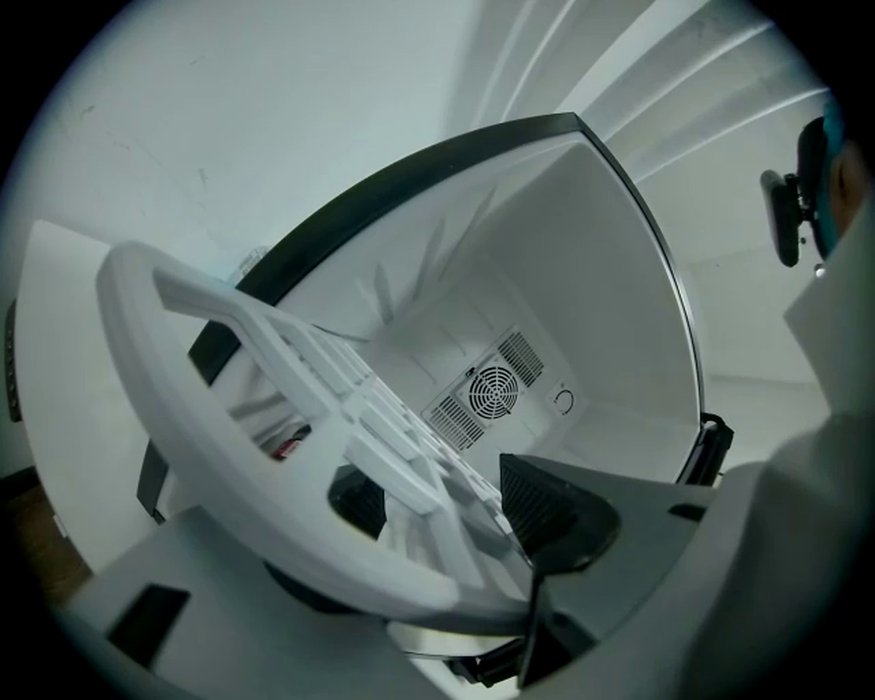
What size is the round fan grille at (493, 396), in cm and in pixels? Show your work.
Actual size ≈ 8.2 cm
Edge pixels: (493, 367), (493, 419)
Size in the image = 419 − 367 = 52 px
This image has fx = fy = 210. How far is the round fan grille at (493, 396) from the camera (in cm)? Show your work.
Depth = focal length × actual size / size in the image = 210 × 8.2 / 52 = 33.1 cm
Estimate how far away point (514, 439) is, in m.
0.32
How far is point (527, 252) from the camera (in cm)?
23.2
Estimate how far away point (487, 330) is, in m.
0.30
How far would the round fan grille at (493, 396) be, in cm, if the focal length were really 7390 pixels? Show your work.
Depth = focal length × actual size / size in the image = 7390 × 8.2 / 52 = 1165.3 cm
